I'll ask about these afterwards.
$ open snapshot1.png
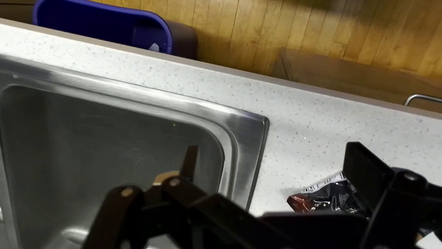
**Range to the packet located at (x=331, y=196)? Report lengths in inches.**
It's roughly 13.6 inches from the lens.

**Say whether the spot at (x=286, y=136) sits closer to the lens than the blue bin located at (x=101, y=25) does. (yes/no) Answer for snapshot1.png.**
Yes.

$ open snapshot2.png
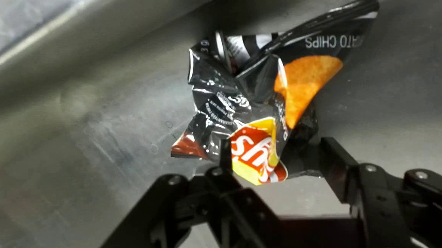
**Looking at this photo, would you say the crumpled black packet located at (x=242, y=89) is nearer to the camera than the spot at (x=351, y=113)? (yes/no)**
Yes.

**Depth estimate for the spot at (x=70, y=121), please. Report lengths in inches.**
I'd estimate 9.7 inches.

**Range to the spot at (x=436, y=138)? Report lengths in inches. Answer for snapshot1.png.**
12.5 inches from the camera.

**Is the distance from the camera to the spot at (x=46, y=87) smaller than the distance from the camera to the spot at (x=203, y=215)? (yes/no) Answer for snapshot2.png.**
No.

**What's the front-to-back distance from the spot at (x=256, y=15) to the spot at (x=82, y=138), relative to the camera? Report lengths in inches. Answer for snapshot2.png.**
Close to 2.8 inches.

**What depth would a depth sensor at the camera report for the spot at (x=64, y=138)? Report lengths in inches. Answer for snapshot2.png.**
Depth: 9.6 inches.

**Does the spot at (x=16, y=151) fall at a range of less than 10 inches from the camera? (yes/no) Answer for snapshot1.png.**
No.

